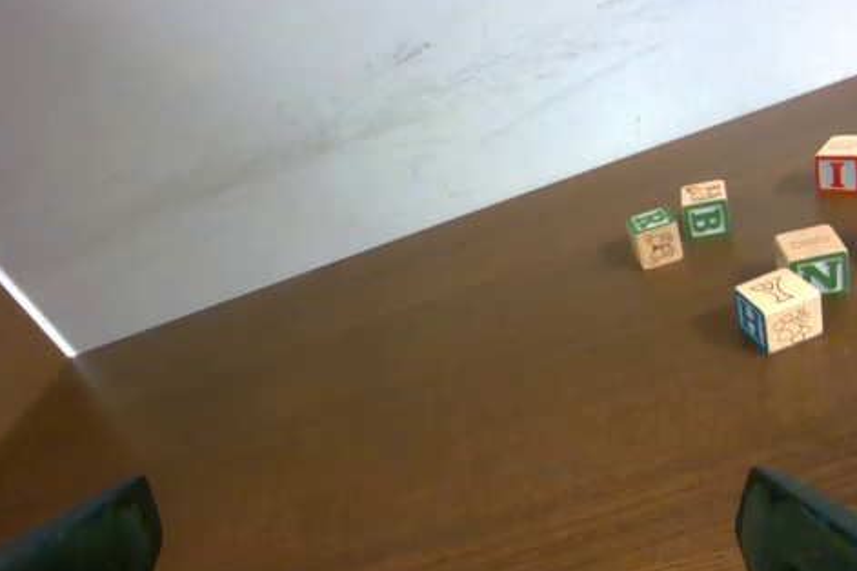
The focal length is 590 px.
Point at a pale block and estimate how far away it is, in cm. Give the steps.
Pixel: (776, 299)
Opposite edges: (766, 276), (794, 345)
Apparent span = √((794 - 766)² + (345 - 276)²) = 74 px
Physical span ≈ 4.0 cm
Distance from the camera = focal length × physical span / apparent span = 590 × 4.0 / 74 = 31.9 cm
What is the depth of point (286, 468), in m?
0.39
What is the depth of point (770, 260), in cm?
38.4
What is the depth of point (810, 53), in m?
0.55
